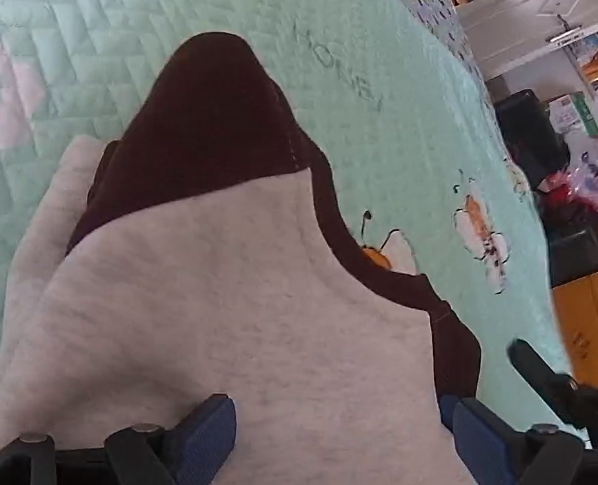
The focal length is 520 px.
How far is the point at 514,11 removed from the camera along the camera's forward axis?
2.562 metres

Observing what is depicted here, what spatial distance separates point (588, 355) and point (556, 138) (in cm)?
85.6

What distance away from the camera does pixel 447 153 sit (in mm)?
601

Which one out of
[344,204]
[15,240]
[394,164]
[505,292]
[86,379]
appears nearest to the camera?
[86,379]

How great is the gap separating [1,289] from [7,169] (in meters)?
0.042

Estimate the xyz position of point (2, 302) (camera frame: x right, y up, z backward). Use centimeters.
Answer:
(-8.9, -1.6, -13.5)

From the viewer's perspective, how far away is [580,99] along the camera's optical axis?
78.52 inches

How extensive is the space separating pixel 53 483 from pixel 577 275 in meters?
1.516

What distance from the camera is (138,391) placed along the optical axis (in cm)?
12.5

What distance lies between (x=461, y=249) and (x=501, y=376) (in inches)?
5.28

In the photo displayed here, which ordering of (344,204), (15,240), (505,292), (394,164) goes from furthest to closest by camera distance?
(505,292) → (394,164) → (344,204) → (15,240)

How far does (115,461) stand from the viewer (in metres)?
0.083

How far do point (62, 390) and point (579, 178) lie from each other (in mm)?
2031

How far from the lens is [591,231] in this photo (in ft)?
4.200

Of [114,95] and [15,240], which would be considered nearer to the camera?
[15,240]

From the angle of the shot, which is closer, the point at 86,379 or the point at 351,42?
the point at 86,379

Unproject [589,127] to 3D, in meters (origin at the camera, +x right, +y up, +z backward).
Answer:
(1.224, 0.518, -1.902)

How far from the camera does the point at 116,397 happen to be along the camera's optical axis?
120 mm

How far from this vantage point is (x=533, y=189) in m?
1.741

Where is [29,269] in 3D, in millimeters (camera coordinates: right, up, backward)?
(-80, -7, -138)

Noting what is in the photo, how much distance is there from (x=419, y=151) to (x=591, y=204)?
157.3 centimetres

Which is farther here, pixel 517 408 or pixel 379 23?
pixel 379 23

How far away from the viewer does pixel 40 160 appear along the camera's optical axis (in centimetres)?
16.4
